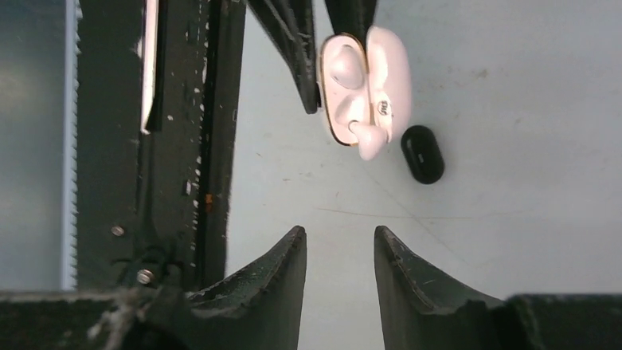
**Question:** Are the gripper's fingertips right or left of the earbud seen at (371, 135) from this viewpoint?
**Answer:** left

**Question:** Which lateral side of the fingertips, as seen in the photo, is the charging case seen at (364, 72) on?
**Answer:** right

